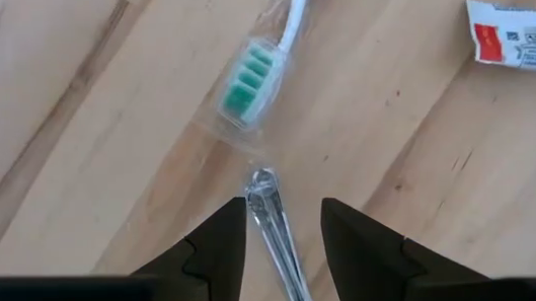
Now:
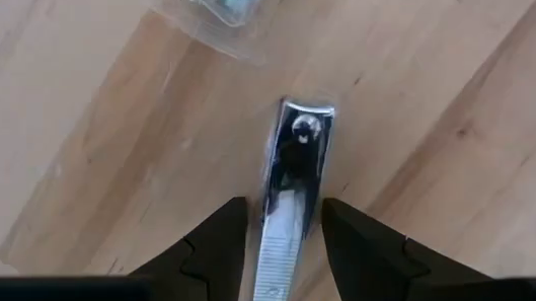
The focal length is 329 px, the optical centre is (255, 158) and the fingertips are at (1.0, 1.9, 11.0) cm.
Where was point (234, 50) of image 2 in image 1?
[245, 145]
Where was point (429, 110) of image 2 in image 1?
[375, 173]
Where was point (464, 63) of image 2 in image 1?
[394, 142]
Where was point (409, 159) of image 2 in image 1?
[365, 205]
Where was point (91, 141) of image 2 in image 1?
[151, 206]
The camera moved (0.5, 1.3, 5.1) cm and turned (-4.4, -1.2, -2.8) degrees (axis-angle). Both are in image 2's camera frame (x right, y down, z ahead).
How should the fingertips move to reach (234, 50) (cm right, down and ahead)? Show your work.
Match in image 1: (245, 145)
Lens distortion: small
Corrected for the turn = (245, 145) rotated by (4.4, 1.2, 2.8) degrees = (253, 119)
Shift in y = 119 − 50 = 69 px
Pixels from centre = 119 − 158 = -39 px
Depth = (focal length × move down − pixels from centre × move ahead) / shift = (329 × 1.3 − (-39) × 5.1) / 69 = (427.7 − (-198.9)) / 69 = 626.6 / 69 = 9.1 cm
Right of the camera = (x − centre x) × depth / focal length = (234 − 255) × 9.1 / 329 = -0.6 cm
Down from the camera = (y − centre y) × depth / focal length = (50 − 158) × 9.1 / 329 = -3.0 cm
From the fingertips = (right, down, depth) − fingertips = (-0.6, -3.0, 9.1) − (1.0, 1.9, 11.0) = (-1.6, -4.9, -1.9) cm
Would closing now pinch that exact spot? no
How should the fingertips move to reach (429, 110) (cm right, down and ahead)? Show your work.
Match in image 1: (375, 173)
Lens distortion: small
Corrected for the turn = (375, 173) rotated by (4.4, 1.2, 2.8) degrees = (382, 154)
Shift in x = 382 − 429 = -47 px
Pixels from centre = 382 − 255 = 127 px
Depth = (focal length × move right − pixels from centre × move ahead) / shift = (329 × 0.5 − 127 × 5.1) / (-47) = (164.5 − 647.7) / (-47) = -483.2 / (-47) = 10.3 cm
Right of the camera = (x − centre x) × depth / focal length = (429 − 255) × 10.3 / 329 = 5.4 cm
Down from the camera = (y − centre y) × depth / focal length = (110 − 158) × 10.3 / 329 = -1.5 cm
From the fingertips = (right, down, depth) − fingertips = (5.4, -1.5, 10.3) − (1.0, 1.9, 11.0) = (4.4, -3.4, -0.7) cm
Would closing now pinch that exact spot? no
